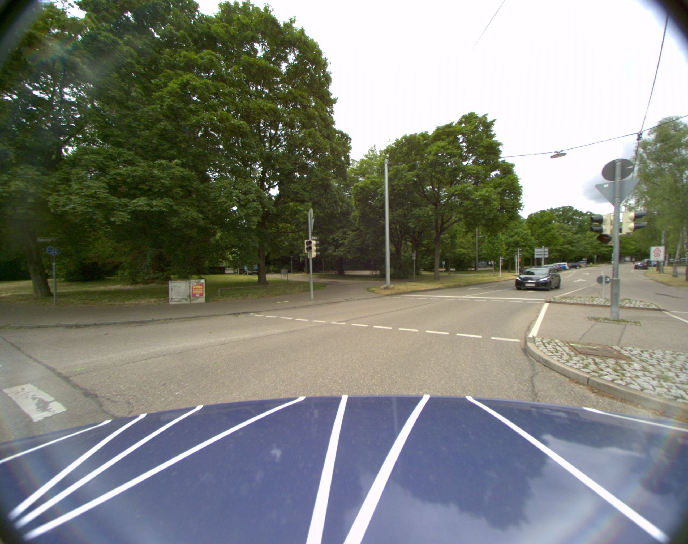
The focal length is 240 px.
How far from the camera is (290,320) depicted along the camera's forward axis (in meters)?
8.59

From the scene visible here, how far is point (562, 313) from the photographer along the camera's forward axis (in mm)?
9061

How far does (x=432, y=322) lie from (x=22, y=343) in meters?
11.6

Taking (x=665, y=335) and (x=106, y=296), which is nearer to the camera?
(x=665, y=335)

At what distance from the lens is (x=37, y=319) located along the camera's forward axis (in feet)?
29.2

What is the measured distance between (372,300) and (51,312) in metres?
14.5

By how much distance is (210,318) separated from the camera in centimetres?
906

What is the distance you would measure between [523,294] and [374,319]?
40.4 ft

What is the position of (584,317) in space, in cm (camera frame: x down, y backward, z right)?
(150, -851, 844)

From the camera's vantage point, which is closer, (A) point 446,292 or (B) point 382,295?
(B) point 382,295

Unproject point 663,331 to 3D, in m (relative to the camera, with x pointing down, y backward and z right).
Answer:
(1.53, -6.56, 8.65)

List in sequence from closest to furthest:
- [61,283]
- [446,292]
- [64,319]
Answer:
[64,319], [446,292], [61,283]

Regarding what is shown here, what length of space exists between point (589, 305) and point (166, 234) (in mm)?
18050

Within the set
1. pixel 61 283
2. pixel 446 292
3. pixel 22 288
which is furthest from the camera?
pixel 61 283

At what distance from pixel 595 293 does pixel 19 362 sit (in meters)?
25.8

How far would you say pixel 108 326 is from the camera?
308 inches

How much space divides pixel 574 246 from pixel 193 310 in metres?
87.9

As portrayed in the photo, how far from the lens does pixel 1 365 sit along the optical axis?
184 inches

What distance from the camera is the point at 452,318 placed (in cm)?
875

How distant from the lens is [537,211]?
182 ft

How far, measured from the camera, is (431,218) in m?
18.7

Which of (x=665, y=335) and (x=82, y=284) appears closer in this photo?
(x=665, y=335)

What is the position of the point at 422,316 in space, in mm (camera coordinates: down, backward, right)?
(1605, -9223, 2943)
